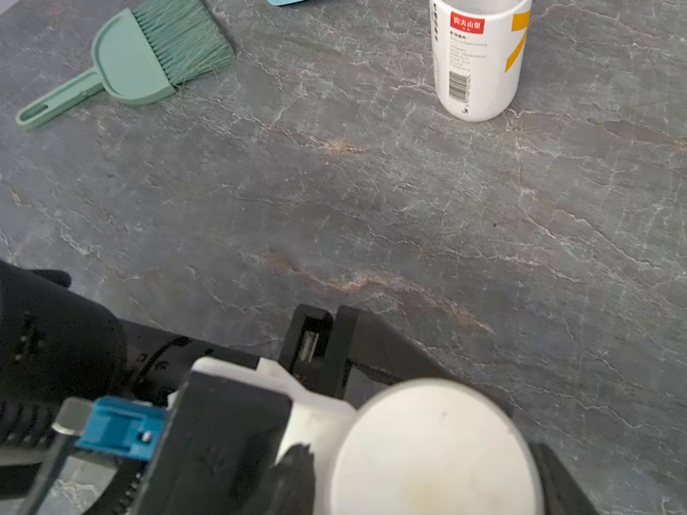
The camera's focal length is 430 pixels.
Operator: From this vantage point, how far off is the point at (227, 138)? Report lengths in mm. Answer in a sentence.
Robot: Seen from the camera, the point at (227, 138) lies at a depth of 384 mm.
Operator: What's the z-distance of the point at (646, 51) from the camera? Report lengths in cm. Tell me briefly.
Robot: The point at (646, 51) sits 32.0 cm from the camera.
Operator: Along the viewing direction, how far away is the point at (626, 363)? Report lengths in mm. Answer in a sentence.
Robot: In this image, the depth of the point at (626, 363) is roughly 251 mm.
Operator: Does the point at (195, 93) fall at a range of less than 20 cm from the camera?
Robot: no
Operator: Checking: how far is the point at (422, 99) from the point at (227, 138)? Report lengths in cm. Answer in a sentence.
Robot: The segment joining the point at (422, 99) and the point at (227, 138) has a length of 16.9 cm.
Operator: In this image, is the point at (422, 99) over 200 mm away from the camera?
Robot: yes
